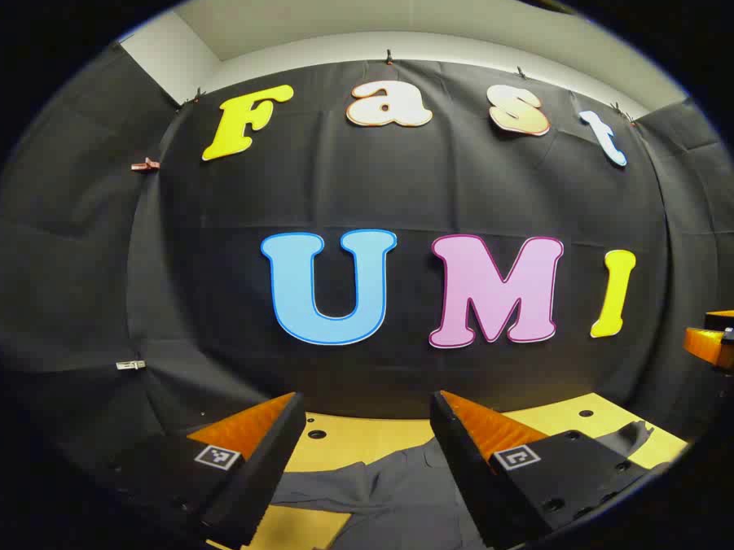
Between the yellow wooden table at [345, 431] and point [421, 390], the distance is 10.6in.
Out of point [463, 438] and point [410, 350], closest to the camera is point [463, 438].
The depth of the yellow wooden table at [345, 431] is 25.0in.
